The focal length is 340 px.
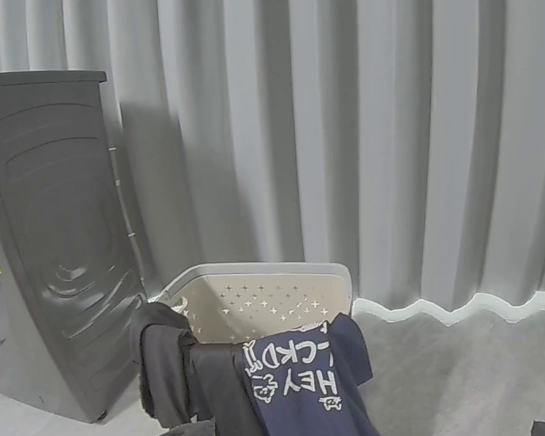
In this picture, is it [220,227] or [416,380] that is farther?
[220,227]

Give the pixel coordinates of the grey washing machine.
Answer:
[30, 225]

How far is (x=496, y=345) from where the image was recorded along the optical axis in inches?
32.51

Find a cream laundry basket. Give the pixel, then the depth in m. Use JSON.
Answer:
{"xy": [266, 290], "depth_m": 0.781}

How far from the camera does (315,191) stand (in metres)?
1.02

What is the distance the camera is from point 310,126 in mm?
961

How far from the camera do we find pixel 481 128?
0.81m

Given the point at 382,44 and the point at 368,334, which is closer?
the point at 382,44

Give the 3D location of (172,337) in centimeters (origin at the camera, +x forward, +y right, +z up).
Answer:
(55.0, -17.0, -19.1)

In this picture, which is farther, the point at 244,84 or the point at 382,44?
the point at 244,84

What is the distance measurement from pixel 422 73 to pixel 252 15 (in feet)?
1.59

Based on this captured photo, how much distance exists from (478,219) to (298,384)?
2.534ft

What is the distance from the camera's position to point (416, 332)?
970mm

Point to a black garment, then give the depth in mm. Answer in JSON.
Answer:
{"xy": [174, 374], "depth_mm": 546}

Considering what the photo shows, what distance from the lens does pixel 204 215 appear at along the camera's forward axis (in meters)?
1.12

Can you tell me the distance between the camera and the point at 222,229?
3.792ft

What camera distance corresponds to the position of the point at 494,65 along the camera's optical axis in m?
0.78

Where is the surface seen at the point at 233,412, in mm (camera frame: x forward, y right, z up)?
(533, -80, -323)

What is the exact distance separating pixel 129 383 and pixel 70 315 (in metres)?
0.30

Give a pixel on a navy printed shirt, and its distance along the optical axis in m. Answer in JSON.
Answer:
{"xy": [313, 395], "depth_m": 0.489}

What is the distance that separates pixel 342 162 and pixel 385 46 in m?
0.35
